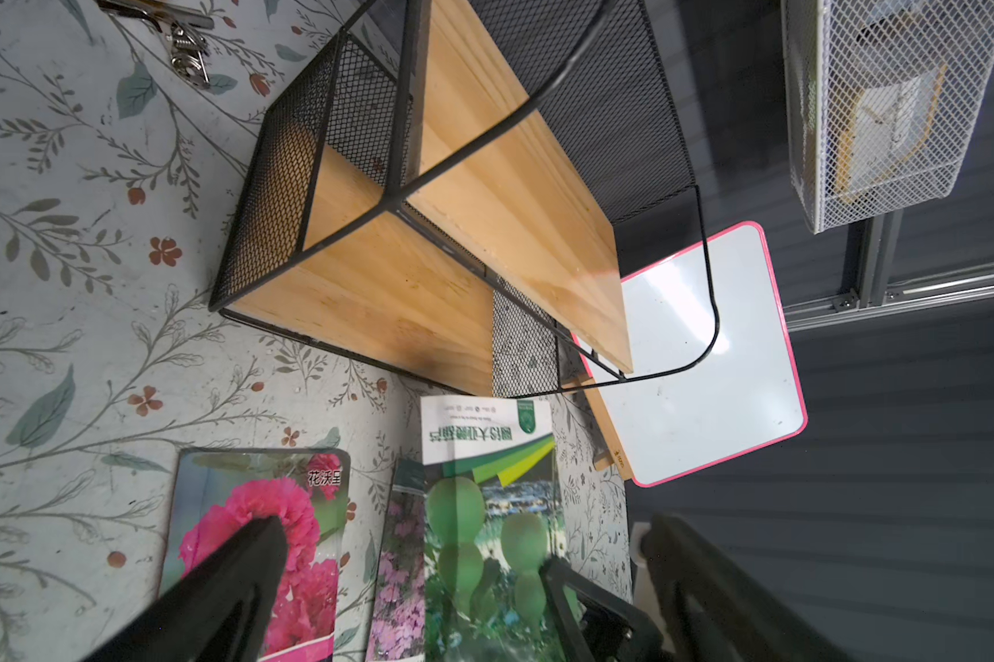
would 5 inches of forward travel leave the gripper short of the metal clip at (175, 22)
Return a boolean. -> true
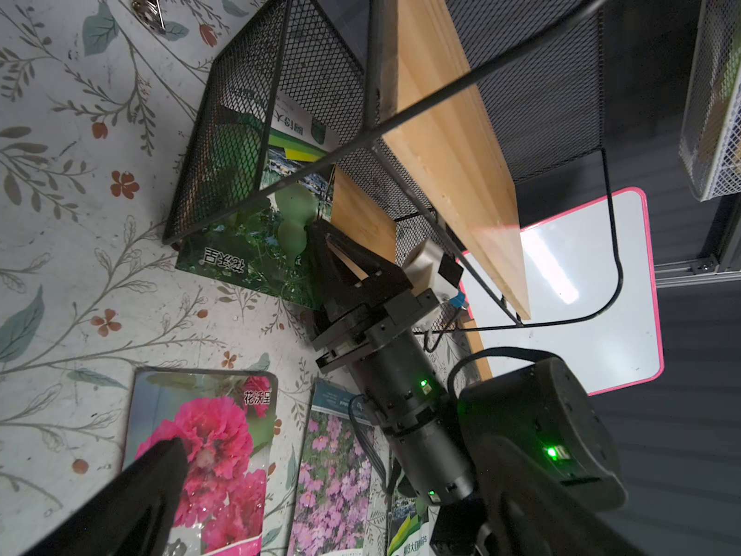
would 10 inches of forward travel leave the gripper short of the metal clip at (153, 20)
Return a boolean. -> false
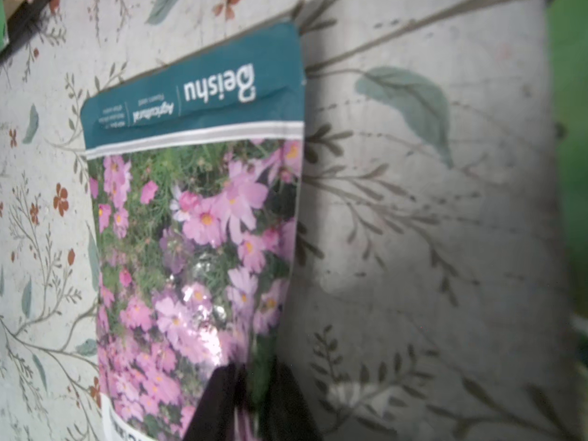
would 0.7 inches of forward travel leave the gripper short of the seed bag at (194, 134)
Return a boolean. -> true
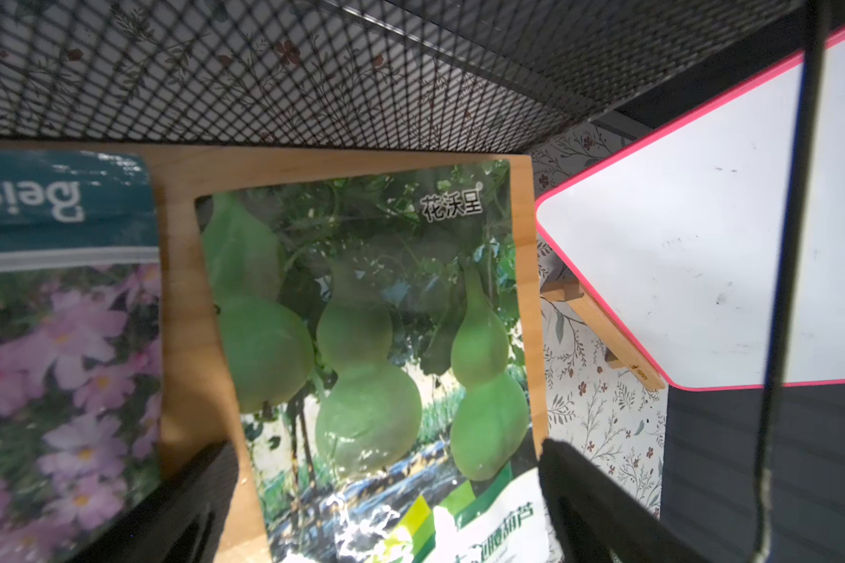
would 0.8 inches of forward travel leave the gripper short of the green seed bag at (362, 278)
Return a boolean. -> true
